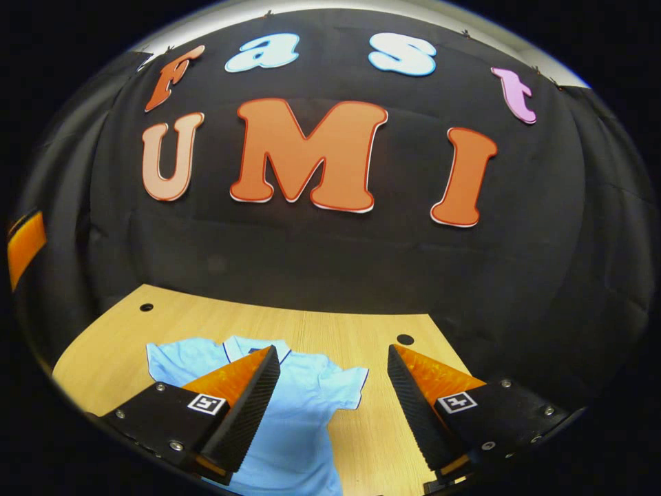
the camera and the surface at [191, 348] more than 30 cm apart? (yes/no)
Yes.

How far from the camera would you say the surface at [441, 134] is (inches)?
Approx. 16.9 in.

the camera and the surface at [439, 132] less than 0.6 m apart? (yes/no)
Yes.

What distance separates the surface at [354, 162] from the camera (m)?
Approx. 0.463 m.

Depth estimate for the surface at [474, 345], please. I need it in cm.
Approx. 58.9 cm.

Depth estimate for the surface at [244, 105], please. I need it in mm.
Approx. 401 mm.

